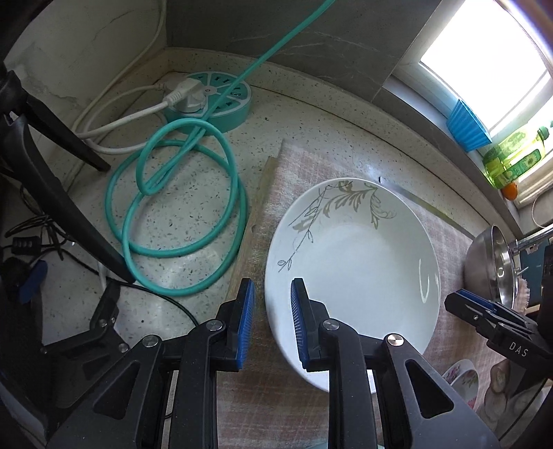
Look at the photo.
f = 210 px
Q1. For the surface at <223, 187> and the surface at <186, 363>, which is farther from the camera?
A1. the surface at <223, 187>

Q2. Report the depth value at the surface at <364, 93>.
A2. 26.0cm

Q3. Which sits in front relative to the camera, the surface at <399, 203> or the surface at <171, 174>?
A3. the surface at <399, 203>

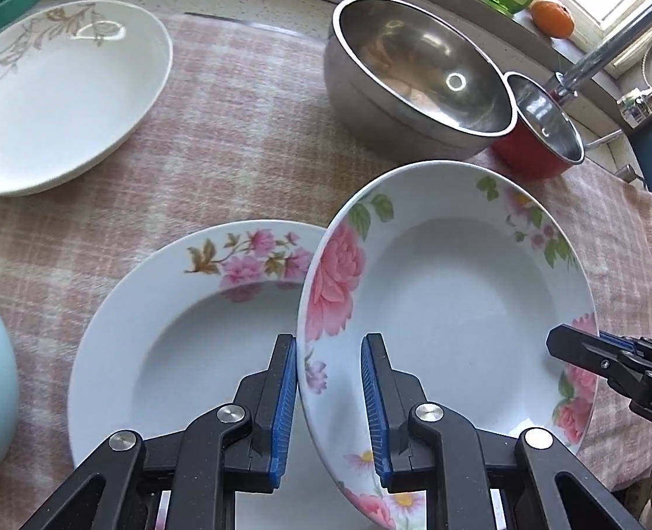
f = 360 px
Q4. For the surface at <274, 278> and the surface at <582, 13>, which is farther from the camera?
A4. the surface at <582, 13>

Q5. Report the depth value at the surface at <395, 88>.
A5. 23.3cm

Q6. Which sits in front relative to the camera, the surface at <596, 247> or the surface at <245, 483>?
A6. the surface at <245, 483>

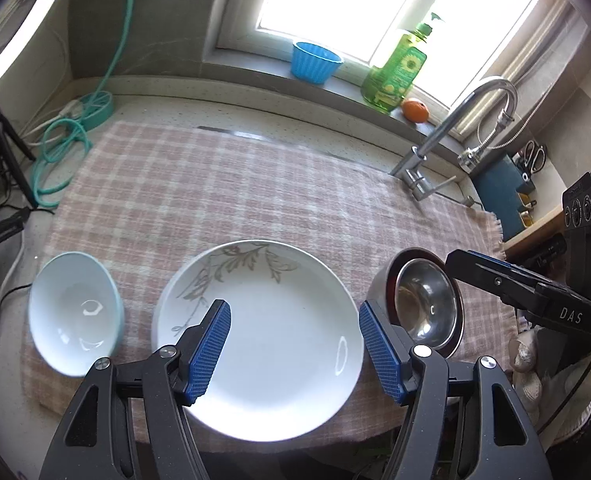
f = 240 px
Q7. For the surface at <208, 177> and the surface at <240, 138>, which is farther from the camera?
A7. the surface at <240, 138>

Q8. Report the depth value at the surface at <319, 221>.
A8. 32.3cm

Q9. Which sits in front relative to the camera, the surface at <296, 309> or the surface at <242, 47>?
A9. the surface at <296, 309>

